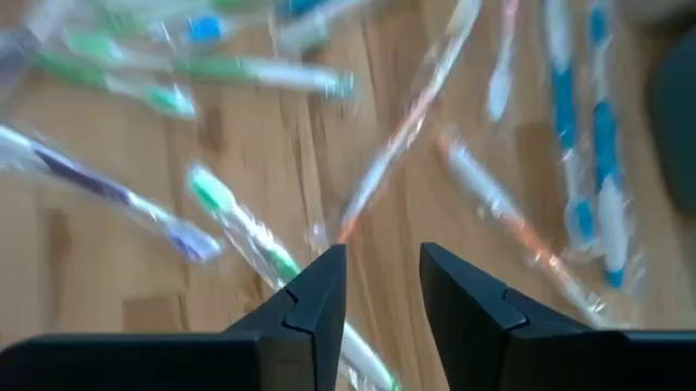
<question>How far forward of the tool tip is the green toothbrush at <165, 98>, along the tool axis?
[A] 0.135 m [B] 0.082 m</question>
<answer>[A]</answer>
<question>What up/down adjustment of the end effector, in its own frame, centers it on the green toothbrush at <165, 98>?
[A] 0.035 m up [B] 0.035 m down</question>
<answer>[A]</answer>
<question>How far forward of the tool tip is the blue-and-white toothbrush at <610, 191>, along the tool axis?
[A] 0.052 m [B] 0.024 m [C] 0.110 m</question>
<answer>[C]</answer>
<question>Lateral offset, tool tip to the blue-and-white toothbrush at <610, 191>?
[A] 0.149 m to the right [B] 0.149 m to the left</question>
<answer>[A]</answer>
